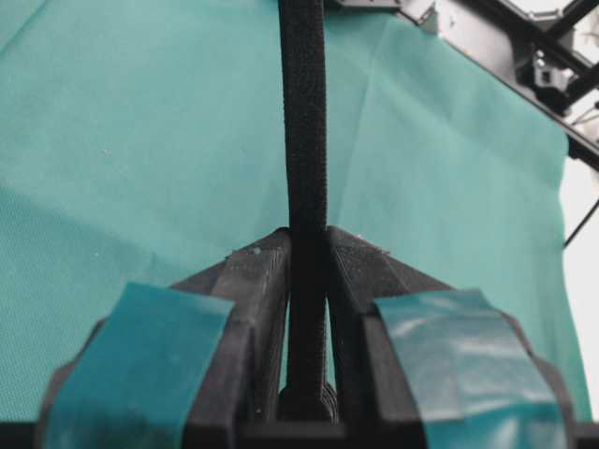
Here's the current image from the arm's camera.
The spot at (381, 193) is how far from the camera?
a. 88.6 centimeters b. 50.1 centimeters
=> b
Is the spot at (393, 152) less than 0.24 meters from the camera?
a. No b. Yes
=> a
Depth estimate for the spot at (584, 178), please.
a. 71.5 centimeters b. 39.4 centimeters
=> a
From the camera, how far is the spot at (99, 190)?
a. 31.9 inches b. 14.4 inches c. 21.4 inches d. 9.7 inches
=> b
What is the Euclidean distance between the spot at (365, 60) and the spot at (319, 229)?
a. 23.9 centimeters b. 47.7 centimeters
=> b
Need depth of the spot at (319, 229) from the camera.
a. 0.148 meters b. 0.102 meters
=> a
